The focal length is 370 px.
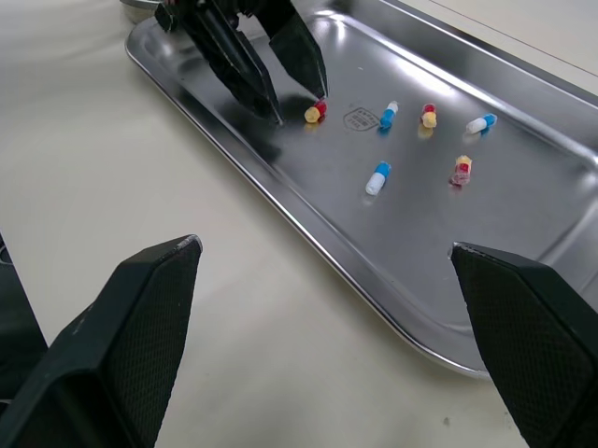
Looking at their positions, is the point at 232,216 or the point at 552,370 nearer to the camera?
the point at 552,370

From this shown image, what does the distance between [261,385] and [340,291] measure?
0.053 meters

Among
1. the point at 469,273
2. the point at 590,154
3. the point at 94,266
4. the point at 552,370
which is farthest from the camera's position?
the point at 590,154

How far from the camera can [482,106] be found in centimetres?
25.7

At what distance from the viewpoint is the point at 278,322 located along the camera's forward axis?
0.514 feet

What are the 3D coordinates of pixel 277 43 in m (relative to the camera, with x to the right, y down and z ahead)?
(-0.012, -0.122, 0.238)

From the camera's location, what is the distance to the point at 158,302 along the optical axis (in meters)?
0.071

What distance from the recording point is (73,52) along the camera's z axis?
29.1 centimetres

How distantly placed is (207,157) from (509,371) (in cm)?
18.7

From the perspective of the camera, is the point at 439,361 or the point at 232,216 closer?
the point at 439,361

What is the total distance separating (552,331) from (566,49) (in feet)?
1.256

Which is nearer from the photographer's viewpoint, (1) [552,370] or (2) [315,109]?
(1) [552,370]

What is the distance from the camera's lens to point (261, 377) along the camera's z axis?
0.142 meters

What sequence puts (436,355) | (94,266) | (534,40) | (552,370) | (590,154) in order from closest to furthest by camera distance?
(552,370) < (436,355) < (94,266) < (590,154) < (534,40)

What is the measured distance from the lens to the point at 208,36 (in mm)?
202

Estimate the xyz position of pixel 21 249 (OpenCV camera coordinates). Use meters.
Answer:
(-0.134, 0.010, 0.175)

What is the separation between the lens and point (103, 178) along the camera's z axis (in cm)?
20.7

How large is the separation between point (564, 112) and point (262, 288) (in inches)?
8.90

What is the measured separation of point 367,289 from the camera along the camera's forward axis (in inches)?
5.34

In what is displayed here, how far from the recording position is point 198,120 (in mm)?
196

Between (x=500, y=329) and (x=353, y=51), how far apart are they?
27.4cm

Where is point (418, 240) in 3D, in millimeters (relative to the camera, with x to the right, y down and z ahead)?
(61, 6, 182)

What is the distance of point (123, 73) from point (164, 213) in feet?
0.488
